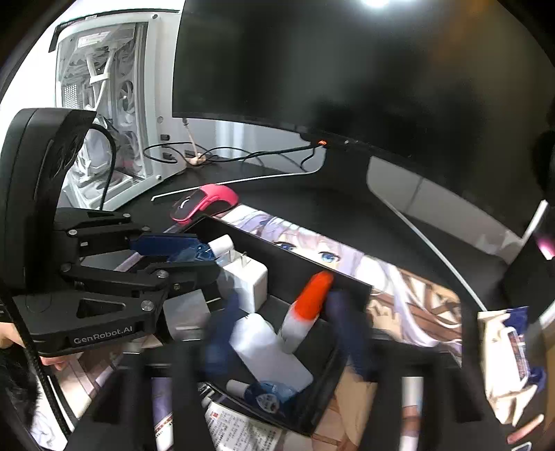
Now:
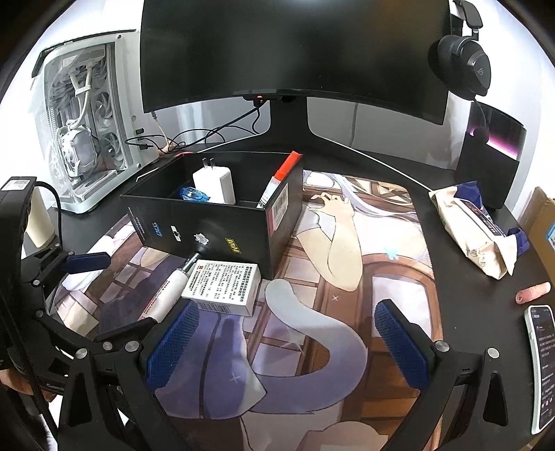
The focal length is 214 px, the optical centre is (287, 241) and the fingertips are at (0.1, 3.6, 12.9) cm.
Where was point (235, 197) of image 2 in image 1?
[267, 295]
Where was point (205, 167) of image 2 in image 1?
[237, 258]
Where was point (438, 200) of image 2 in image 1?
[487, 329]
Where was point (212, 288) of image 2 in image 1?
[228, 445]
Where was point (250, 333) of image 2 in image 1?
out of view
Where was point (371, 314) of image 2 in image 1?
out of view
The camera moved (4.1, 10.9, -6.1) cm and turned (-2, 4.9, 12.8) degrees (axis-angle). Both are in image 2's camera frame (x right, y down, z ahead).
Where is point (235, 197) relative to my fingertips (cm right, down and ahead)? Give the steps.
Match in image 1: (267, 295)
Lens distortion: small
Without the rotation = (267, 295) rotated by (2, -4.9, -12.8) degrees = (260, 293)
Disparity in y = 293 - 197 = 96 px
Pixels from centre = 293 - 241 = 52 px
Depth = (focal length × move down - pixels from centre × move ahead) / disparity = (214 × 10.9 - 52 × (-6.1)) / 96 = (2332.6 - (-317.2)) / 96 = 2649.8 / 96 = 27.6 cm
Right of the camera ≈ -7.0 cm
Down from the camera ≈ -5.9 cm
Offset = (right, down, depth) - fingertips = (-7.0, -5.9, 27.6) - (0.1, 3.6, 12.9) = (-7.1, -9.5, 14.7) cm
Between the fingers? no
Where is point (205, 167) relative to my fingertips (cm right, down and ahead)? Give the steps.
Match in image 1: (237, 258)
Lens distortion: too large to triangulate
Estimated depth ≈ 23.7 cm
Right of the camera ≈ -10.1 cm
Down from the camera ≈ -9.1 cm
Offset = (right, down, depth) - fingertips = (-10.1, -9.1, 23.7) - (0.1, 3.6, 12.9) = (-10.2, -12.7, 10.8) cm
Between the fingers? no
